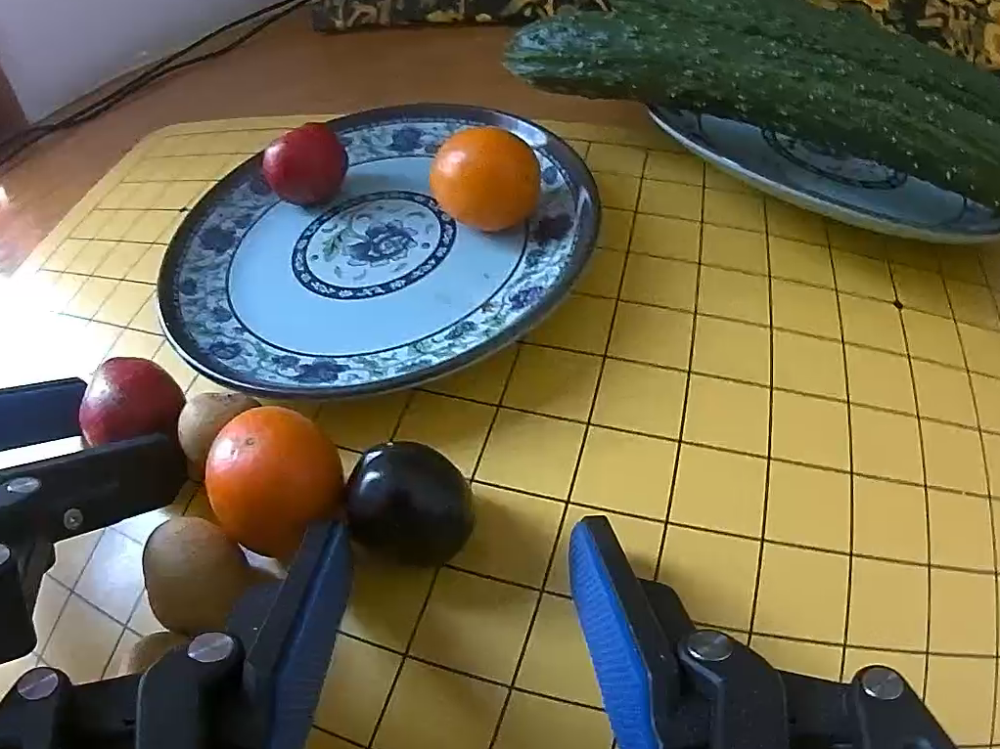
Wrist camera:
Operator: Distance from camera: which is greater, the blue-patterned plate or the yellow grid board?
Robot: the blue-patterned plate
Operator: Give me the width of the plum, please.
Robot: 27 millimetres
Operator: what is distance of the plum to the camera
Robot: 114 millimetres
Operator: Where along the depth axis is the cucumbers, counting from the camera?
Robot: 151 millimetres
